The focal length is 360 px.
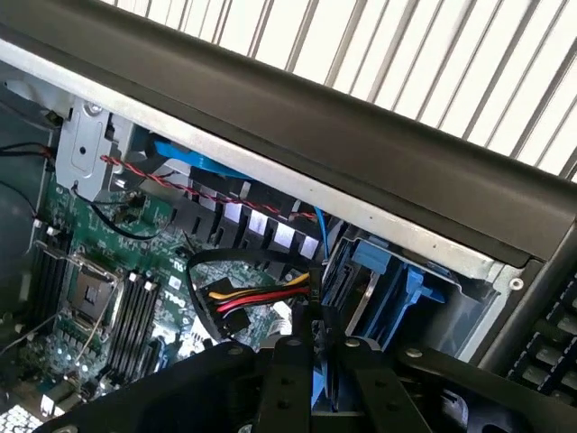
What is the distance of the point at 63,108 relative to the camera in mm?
278

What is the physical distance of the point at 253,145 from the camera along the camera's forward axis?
0.526 ft

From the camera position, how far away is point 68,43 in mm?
181

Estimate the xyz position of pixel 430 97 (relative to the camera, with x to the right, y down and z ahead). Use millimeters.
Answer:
(119, -103, 296)

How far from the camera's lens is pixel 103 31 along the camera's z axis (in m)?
0.17

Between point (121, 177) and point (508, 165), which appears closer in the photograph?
point (508, 165)

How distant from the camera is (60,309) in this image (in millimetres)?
433

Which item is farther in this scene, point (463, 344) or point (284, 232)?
point (284, 232)

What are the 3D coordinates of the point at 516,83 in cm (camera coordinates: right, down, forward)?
(18.0, -10.8, 27.7)

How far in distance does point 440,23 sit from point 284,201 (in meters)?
0.20

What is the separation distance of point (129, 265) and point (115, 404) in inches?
13.55

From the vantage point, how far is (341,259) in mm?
177

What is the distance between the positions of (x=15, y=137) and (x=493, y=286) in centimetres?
40.8

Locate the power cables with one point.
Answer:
(248,301)

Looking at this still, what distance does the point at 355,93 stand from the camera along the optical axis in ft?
1.03

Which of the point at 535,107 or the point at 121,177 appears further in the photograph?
the point at 535,107

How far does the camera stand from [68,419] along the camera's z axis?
7.1cm

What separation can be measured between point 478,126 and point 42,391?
0.58m
